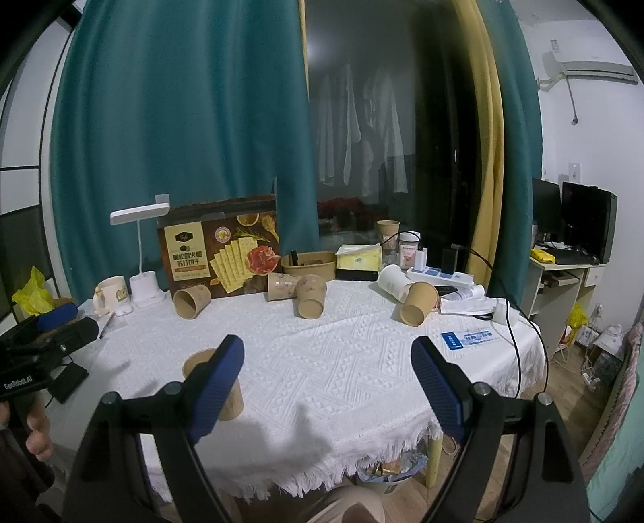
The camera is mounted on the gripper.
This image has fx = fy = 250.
How far off is the surface at (386, 301) from the surface at (171, 320)? In millimetres, please.
=> 534
How far off is the surface at (189, 237) from the surface at (465, 182)? In millimetres, please.
=> 1173
How far off is the surface at (223, 95) from the surface at (496, 161)? In millimetres, please.
=> 1053
Determine whether the surface at (496, 161) is located at a distance greater than 400 mm from the camera. Answer yes or no.
=> yes
I want to know how far the surface at (465, 182) is from the camera. In millimetres, please.
=> 1005
Need depth of the surface at (223, 95) from the camera. In millimetres, please.
=> 552
Find the distance between the surface at (386, 301) and the camera. In millimetres, please.
=> 578
